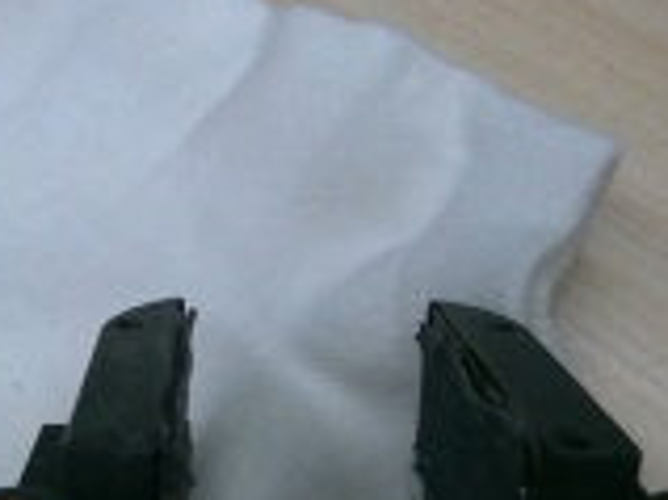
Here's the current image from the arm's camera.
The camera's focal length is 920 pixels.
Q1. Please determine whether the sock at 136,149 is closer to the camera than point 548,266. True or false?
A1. false

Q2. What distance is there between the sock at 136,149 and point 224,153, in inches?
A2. ~0.6in

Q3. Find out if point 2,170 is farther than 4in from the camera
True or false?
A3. true

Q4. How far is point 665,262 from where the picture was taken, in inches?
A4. ~5.1in

